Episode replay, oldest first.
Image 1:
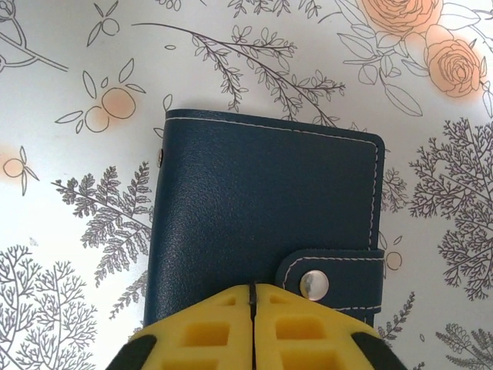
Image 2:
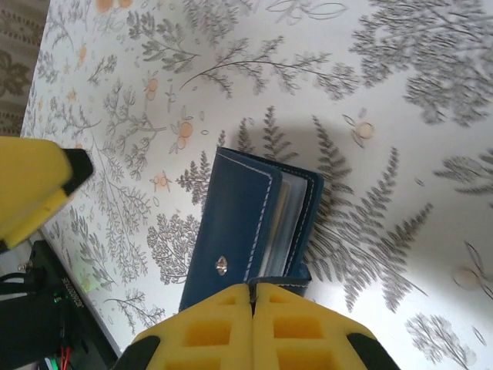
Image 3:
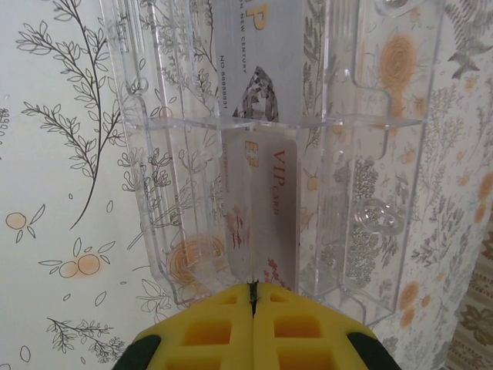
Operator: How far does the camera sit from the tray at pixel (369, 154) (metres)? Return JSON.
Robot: {"value_m": 0.259}
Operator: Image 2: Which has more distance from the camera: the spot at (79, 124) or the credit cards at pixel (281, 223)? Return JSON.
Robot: {"value": "spot at (79, 124)"}
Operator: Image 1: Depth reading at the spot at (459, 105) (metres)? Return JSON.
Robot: {"value_m": 0.132}
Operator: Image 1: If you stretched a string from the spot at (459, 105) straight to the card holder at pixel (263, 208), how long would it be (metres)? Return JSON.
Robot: {"value_m": 0.105}
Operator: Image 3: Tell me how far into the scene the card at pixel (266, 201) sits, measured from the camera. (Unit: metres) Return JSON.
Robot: {"value_m": 0.141}
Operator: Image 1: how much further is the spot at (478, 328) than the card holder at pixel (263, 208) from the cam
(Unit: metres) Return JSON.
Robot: {"value_m": 0.030}
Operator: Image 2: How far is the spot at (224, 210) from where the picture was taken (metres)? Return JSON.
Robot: {"value_m": 0.145}
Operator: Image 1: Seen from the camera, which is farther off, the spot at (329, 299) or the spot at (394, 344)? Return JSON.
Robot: {"value": "spot at (394, 344)"}
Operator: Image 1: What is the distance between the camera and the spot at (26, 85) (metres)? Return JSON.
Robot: {"value_m": 0.109}
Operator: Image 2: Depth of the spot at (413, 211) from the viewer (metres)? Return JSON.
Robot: {"value_m": 0.129}
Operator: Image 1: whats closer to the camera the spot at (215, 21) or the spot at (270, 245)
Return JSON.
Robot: {"value": "spot at (270, 245)"}
